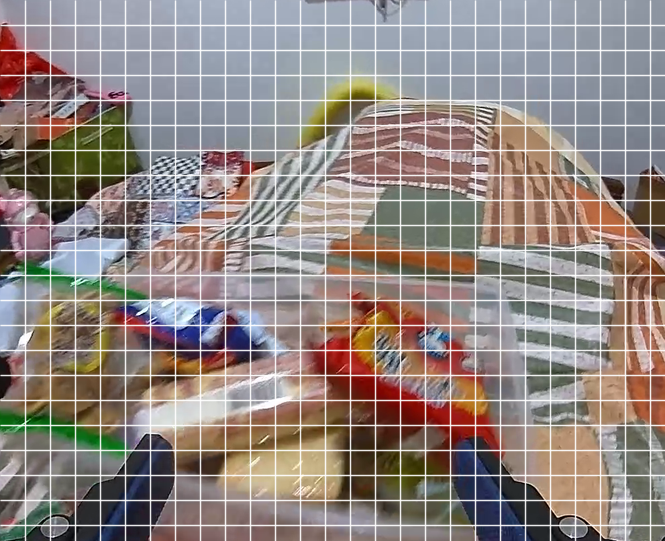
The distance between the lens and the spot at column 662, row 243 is 104 cm.
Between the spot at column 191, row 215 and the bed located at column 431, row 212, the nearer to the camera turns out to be the bed located at column 431, row 212.
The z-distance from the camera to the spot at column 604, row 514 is 16 cm.
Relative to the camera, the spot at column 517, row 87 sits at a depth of 124 cm.
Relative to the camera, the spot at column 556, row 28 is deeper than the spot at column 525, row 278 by 77 cm.
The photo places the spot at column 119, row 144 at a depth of 155 cm.
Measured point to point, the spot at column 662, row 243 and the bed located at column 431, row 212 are 116 cm apart.
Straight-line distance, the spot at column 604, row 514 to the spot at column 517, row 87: 142 cm.
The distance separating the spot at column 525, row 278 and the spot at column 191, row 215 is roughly 81 cm.
